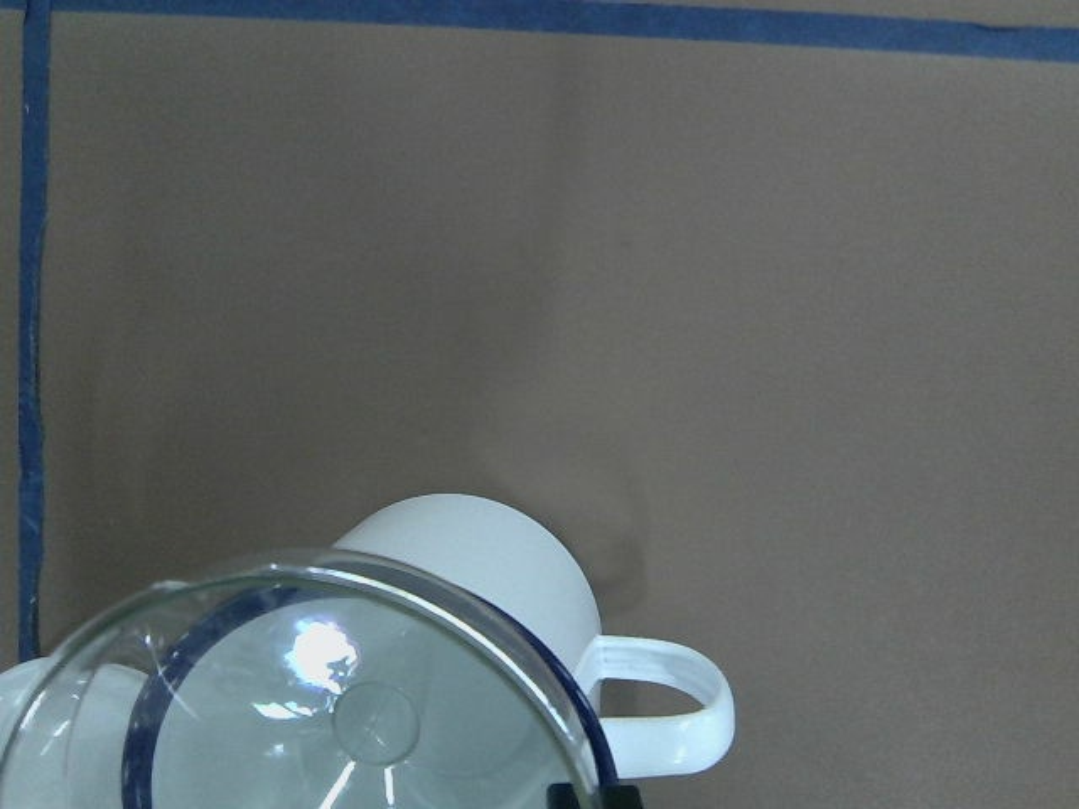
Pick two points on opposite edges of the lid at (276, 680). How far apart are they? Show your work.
Physical size ≈ 12.6 cm
Opposite edges: (42, 680), (572, 680)
Size in the image = 572 - 42 = 530 px
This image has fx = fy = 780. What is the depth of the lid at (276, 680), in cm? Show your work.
Distance = focal length * physical size / size in the image = 780 * 12.6 / 530 = 18.5 cm
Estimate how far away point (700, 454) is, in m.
0.249
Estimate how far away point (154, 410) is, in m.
0.268
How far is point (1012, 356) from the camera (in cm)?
23.5
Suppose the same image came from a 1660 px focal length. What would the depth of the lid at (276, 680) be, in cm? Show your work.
Distance = focal length * physical size / size in the image = 1660 * 12.6 / 530 = 39.5 cm
